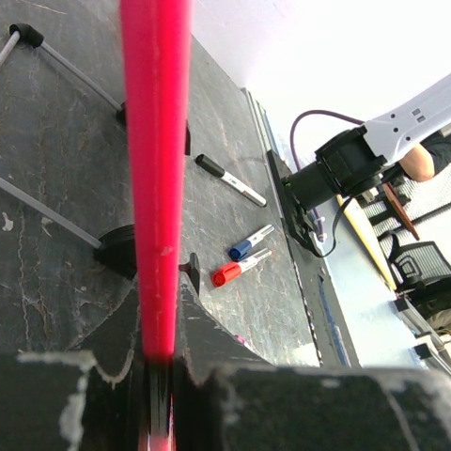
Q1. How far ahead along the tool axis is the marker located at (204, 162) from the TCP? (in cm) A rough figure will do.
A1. 25 cm.

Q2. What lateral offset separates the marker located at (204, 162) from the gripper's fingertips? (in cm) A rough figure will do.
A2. Right: 4 cm.

